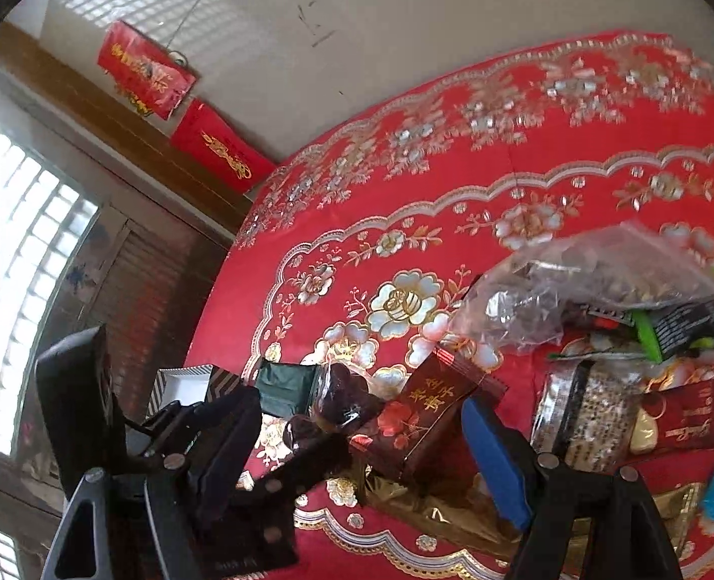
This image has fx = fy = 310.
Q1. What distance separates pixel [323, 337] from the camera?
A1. The camera is 10.2 in from pixel [323, 337].

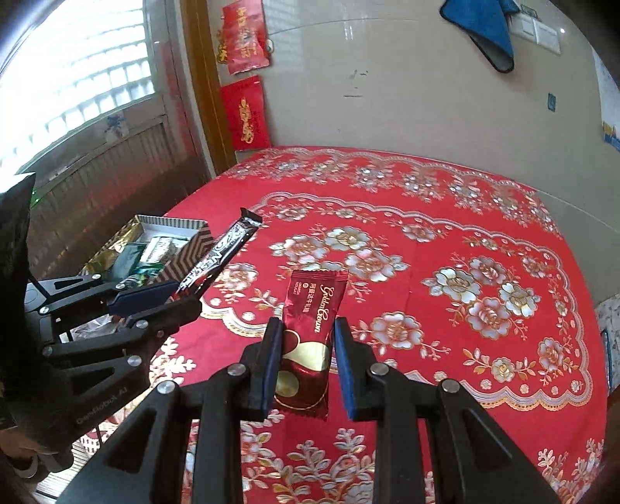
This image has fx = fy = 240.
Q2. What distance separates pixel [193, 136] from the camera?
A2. The camera is 26.0 in from pixel [193, 136].

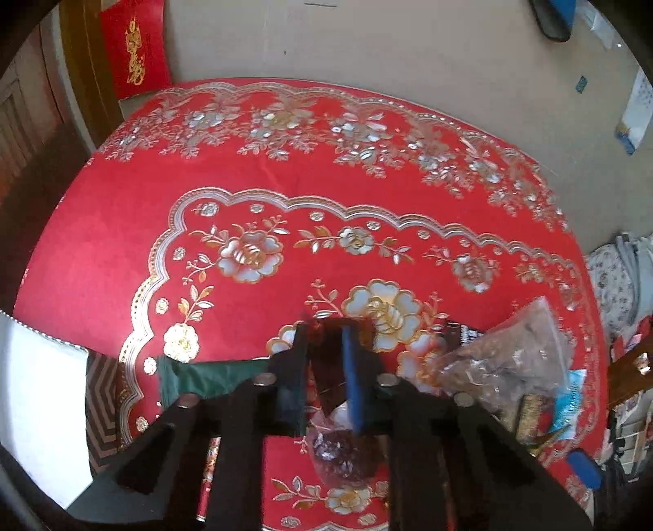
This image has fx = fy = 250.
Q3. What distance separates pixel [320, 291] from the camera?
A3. The camera is 7.0 in from pixel [320, 291].

